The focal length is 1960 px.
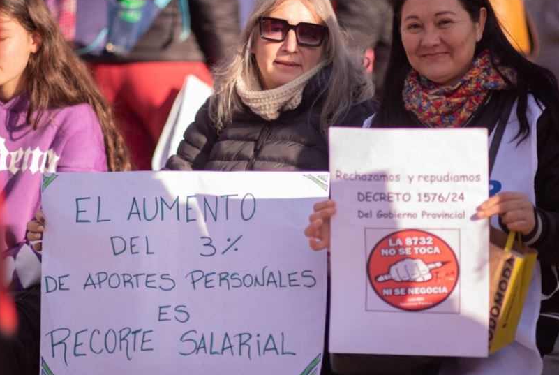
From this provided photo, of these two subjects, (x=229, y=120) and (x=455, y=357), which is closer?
(x=455, y=357)

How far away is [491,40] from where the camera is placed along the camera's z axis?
575 centimetres

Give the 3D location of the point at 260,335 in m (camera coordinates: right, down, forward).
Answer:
(-0.06, 0.44, 5.76)

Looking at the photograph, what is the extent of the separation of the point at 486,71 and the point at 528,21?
387cm

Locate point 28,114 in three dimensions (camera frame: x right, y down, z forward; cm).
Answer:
(-91, -26, 706)

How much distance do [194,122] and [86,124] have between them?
0.40 m

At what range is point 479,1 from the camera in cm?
579

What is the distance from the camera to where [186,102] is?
8272mm

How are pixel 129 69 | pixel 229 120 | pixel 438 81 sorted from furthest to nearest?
pixel 129 69, pixel 229 120, pixel 438 81

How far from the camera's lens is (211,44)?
9376 mm

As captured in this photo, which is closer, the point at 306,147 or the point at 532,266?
the point at 532,266

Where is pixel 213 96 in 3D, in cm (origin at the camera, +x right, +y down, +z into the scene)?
(-24, -33, 709)

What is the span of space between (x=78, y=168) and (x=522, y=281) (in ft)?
7.98

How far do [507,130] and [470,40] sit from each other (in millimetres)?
453

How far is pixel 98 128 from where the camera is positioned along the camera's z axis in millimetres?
7201

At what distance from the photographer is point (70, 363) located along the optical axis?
5884 mm

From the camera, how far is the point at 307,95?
662 cm

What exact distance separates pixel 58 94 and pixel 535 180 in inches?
95.9

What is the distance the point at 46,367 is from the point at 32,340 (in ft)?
1.51

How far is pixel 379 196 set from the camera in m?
4.92

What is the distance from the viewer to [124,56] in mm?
9216

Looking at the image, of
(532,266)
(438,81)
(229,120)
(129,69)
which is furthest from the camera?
(129,69)
